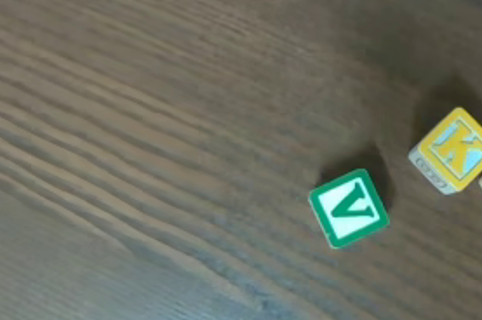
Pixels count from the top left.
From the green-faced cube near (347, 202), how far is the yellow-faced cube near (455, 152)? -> 57 mm
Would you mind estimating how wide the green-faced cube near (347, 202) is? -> 31 mm
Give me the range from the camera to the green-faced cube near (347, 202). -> 269 mm
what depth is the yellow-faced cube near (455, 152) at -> 271 mm
